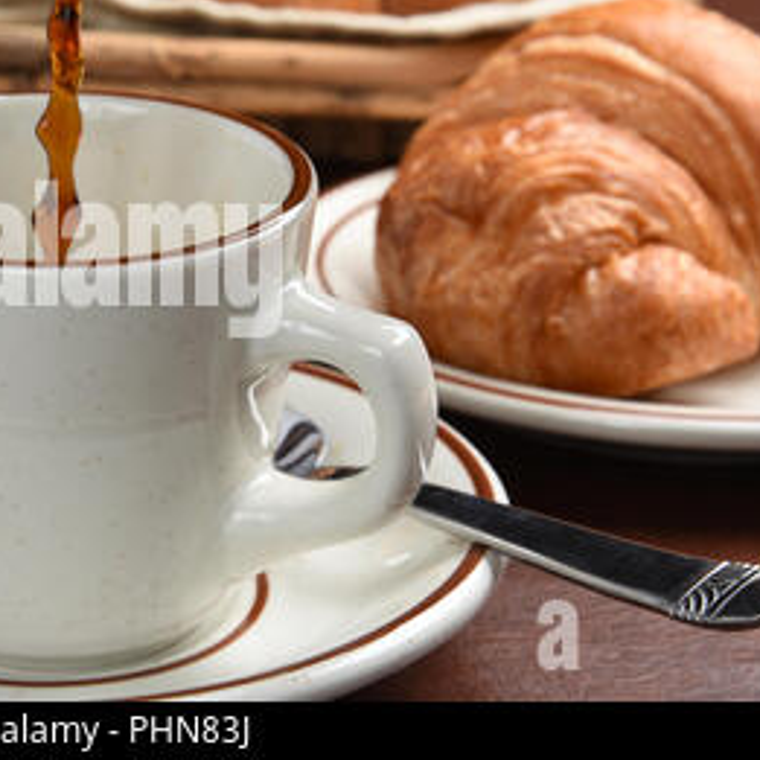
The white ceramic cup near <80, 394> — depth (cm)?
about 40.4 centimetres
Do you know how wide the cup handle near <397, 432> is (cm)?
about 3.1 centimetres
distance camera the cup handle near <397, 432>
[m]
about 0.417 metres
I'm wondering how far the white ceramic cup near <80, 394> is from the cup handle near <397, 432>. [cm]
about 5.1 centimetres
